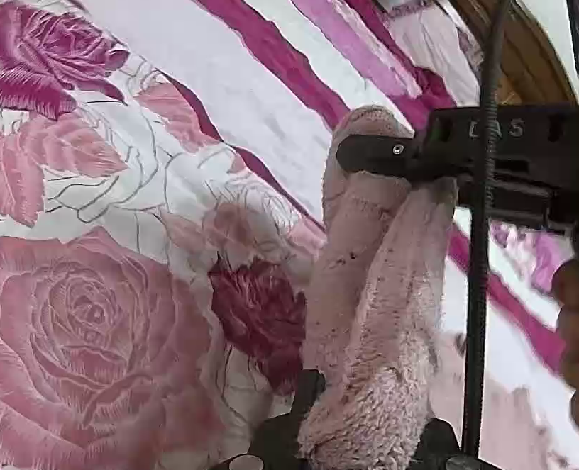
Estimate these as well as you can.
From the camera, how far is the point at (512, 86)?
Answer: 179.4 centimeters
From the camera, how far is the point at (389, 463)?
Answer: 7.5 centimeters
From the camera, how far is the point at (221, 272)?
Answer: 24.1 centimeters
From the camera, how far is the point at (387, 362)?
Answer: 9.2 centimeters
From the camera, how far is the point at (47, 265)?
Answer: 16.4 centimeters
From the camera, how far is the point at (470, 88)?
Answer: 168.0 centimeters
